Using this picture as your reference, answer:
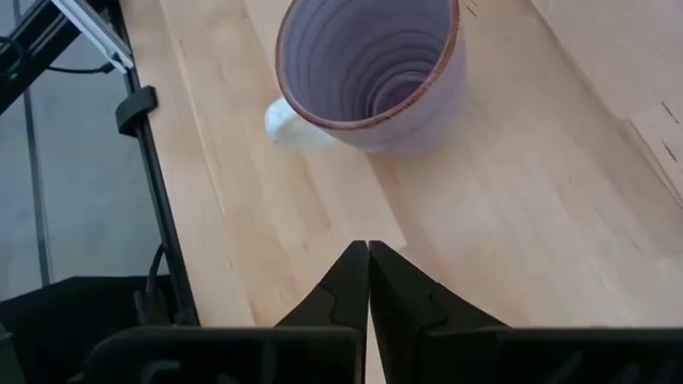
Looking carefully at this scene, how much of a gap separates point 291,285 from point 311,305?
0.683 ft

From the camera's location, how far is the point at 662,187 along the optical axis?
0.184 meters

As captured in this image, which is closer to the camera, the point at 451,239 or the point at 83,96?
the point at 451,239

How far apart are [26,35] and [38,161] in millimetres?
1936

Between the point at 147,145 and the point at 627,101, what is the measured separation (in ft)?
1.299

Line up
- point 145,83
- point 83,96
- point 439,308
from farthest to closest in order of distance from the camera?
point 83,96, point 145,83, point 439,308

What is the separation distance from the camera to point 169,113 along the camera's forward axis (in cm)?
34.9

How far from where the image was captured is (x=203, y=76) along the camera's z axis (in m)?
0.337

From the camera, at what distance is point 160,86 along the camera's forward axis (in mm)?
361

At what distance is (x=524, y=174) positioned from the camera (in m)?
0.211

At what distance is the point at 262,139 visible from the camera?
0.970 ft

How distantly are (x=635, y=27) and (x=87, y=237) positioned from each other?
2000 millimetres

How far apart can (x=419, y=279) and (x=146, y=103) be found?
37.0 cm

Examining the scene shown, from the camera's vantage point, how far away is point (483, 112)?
0.742 ft

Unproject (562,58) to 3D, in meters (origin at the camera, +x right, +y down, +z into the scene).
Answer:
(0.135, -0.082, 0.212)

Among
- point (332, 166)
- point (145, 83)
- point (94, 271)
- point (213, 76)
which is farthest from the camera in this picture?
point (94, 271)

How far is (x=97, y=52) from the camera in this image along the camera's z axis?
429 millimetres

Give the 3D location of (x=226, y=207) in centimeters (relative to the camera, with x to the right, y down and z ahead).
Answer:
(-10.0, 1.4, 30.1)

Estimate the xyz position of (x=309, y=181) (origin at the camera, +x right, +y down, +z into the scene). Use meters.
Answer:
(-0.025, -0.008, 0.271)

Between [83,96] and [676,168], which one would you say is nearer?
[676,168]

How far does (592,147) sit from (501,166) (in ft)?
0.160

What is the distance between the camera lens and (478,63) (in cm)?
23.2

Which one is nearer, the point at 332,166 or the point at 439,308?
the point at 439,308
